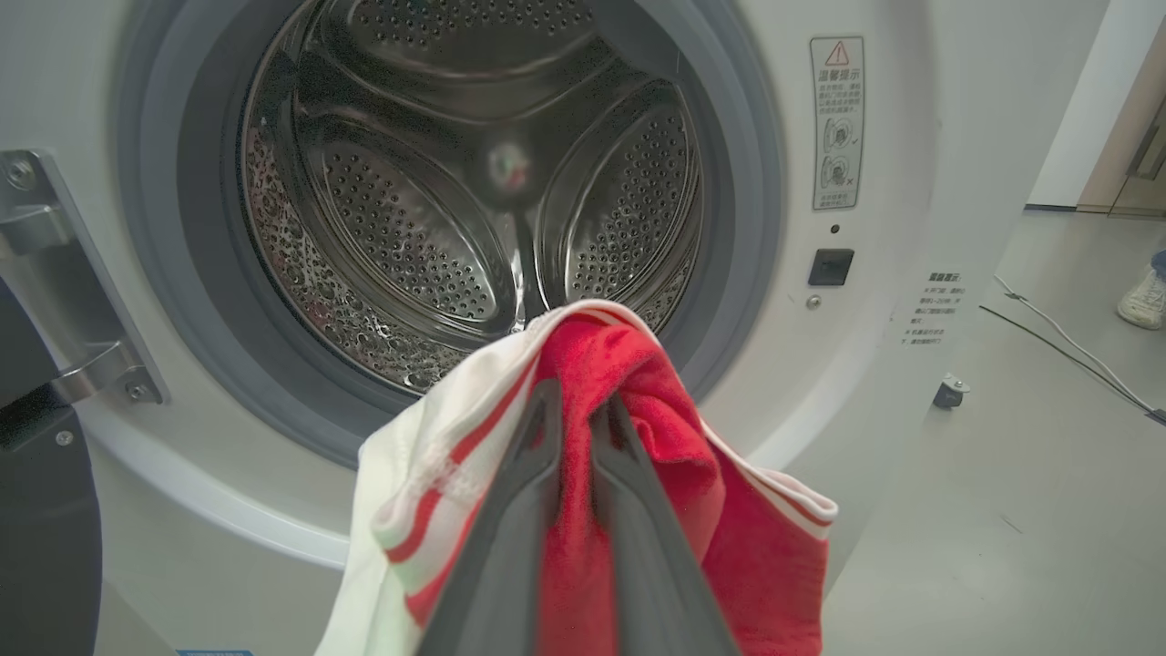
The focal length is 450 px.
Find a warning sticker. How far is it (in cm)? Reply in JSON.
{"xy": [835, 53], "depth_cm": 19.0}
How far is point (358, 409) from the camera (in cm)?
28.9
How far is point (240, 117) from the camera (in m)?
0.234
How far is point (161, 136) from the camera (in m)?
0.178
